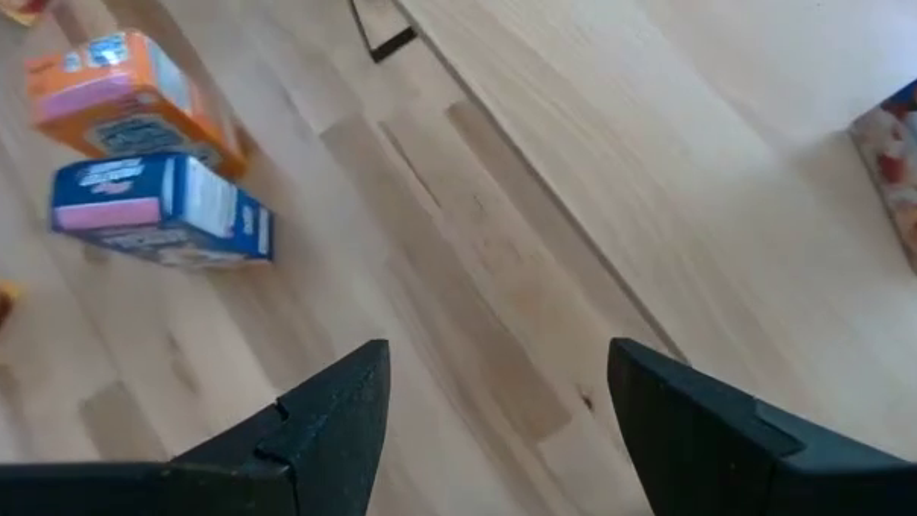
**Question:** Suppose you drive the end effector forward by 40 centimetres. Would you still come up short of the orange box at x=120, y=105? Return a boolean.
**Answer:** False

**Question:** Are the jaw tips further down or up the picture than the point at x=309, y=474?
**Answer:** Up.

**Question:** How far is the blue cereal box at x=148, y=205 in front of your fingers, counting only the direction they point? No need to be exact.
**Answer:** 6 inches.

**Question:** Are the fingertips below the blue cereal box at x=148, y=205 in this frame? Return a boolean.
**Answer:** True.

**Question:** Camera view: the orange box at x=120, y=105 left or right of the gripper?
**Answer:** Left.

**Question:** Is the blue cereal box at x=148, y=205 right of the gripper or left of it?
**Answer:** Left.

